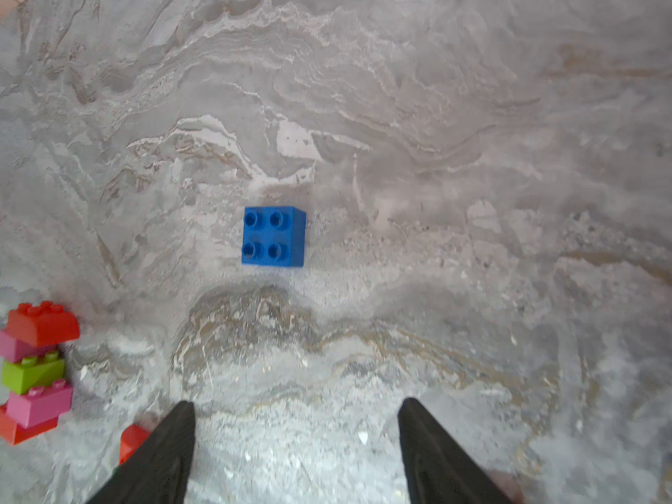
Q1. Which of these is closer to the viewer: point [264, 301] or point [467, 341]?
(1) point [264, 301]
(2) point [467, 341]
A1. (2)

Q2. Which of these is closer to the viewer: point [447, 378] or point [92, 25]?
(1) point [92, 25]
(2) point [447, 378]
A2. (2)

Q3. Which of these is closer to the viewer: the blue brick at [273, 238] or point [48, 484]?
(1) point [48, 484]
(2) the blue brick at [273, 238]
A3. (2)

